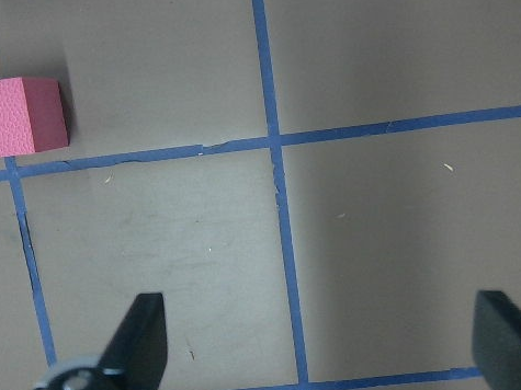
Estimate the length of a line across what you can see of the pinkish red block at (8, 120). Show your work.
True size ≈ 5.8 cm
Edges: (3, 79), (13, 155)
Size in the image = √((13 − 3)² + (155 − 79)²) = 77 px
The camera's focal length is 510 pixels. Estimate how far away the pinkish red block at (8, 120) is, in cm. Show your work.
Depth = focal length × true size ÷ size in the image = 510 × 5.8 ÷ 77 = 38.4 cm
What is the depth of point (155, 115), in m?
0.45
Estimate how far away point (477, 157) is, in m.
0.44
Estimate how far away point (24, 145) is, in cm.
39.5
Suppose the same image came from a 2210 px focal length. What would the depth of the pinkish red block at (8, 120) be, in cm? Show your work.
Depth = focal length × true size ÷ size in the image = 2210 × 5.8 ÷ 77 = 166.5 cm
